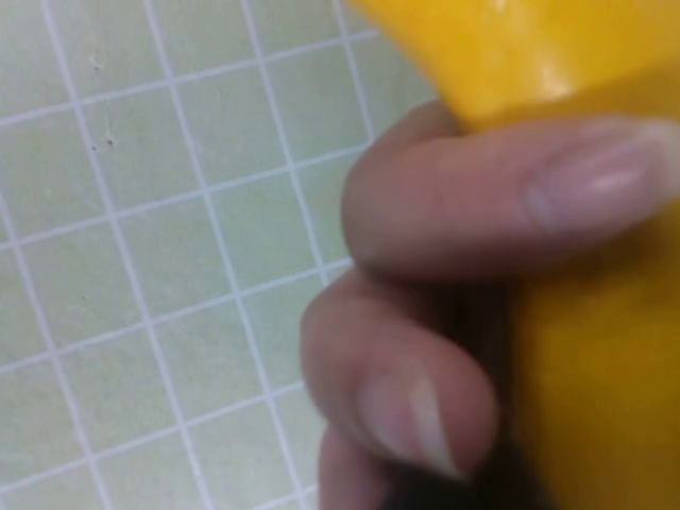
**From where this photo was taken, how far away is point (18,71)? Round it.**
14 inches

**How far from the spot located at (595,352) is point (300,106)? Round it.**
13 inches

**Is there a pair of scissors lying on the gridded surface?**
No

**At what distance from the camera does point (498,141) appear? Round it.**
3 inches

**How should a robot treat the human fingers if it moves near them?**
Move slowly and avoid pinching them

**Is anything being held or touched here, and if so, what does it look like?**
A smooth, glossy yellow object

**Distance of the spot located at (595,352) from the lens? Round it.**
3 inches

